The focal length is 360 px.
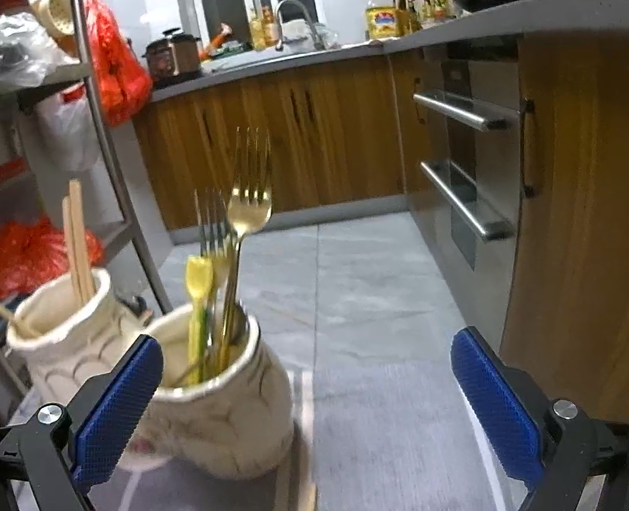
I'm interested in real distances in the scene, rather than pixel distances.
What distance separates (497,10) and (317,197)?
131.8 cm

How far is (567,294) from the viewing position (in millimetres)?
412

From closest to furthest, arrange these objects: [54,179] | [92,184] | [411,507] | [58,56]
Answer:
[411,507] < [58,56] < [54,179] < [92,184]

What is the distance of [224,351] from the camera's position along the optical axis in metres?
0.20

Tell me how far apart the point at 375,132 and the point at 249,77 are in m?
0.60

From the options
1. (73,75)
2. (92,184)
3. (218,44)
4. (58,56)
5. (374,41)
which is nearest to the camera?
(58,56)

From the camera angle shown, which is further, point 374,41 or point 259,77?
point 259,77

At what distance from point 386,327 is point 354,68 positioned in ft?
3.45

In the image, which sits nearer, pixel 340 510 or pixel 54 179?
pixel 340 510

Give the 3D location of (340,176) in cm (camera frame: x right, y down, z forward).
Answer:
(11.7, -35.7, 161.9)

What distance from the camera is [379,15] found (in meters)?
1.49

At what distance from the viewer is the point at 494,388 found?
83mm

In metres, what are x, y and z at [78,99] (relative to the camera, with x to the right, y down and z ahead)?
(-0.678, -0.438, 0.803)

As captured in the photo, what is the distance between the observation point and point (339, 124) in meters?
1.50

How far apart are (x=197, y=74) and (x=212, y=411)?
1.78 metres

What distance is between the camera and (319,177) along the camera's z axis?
162.3cm

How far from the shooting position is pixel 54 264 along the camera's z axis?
578mm

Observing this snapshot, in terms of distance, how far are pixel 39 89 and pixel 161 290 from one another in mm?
652

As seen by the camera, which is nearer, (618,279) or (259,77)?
(618,279)

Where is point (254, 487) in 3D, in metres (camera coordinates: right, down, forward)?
(-0.038, 0.153, 0.201)

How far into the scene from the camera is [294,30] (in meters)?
1.70

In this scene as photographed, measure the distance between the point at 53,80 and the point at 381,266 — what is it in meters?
1.20

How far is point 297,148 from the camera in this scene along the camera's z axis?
155.4 cm
